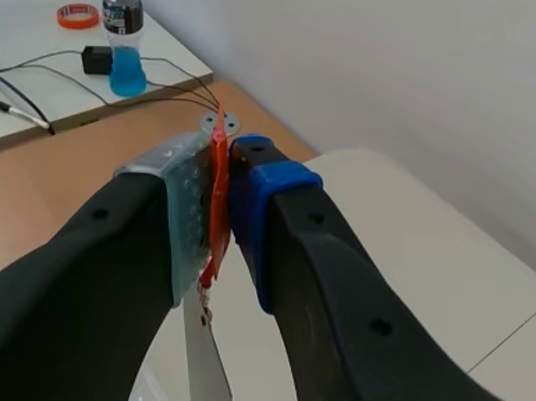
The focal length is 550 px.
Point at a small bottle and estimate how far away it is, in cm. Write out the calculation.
Location: (121, 6)
Edge pixels: (108, 37), (141, 36)
Apparent span = √((141 − 108)² + (37 − 36)²) = 33 px
Physical span ≈ 6.0 cm
Distance from the camera = focal length × physical span ÷ apparent span = 550 × 6.0 ÷ 33 = 100.0 cm
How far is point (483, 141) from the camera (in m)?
0.686
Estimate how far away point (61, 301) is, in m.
0.071
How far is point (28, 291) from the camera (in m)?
0.069
